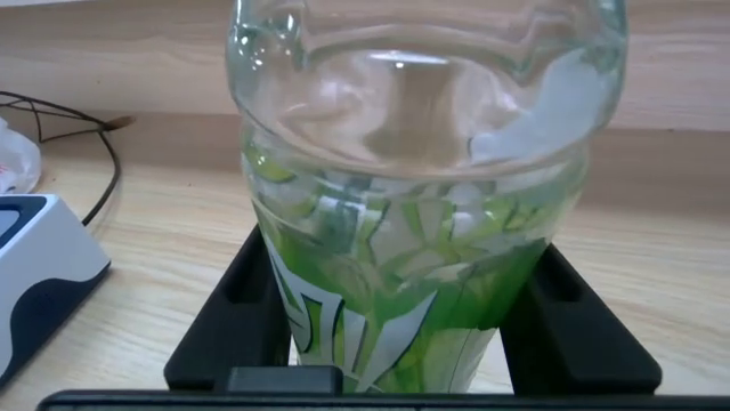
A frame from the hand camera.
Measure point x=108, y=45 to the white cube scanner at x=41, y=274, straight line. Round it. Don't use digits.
Thirty-nine centimetres.
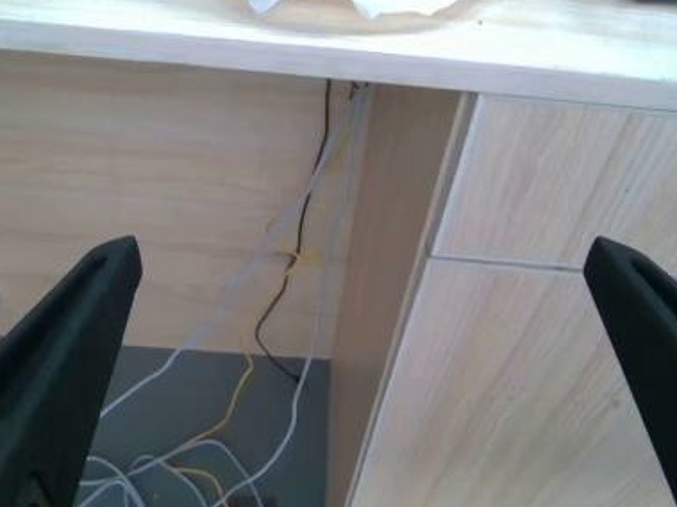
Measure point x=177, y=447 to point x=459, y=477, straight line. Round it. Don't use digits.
Sixty-eight centimetres.
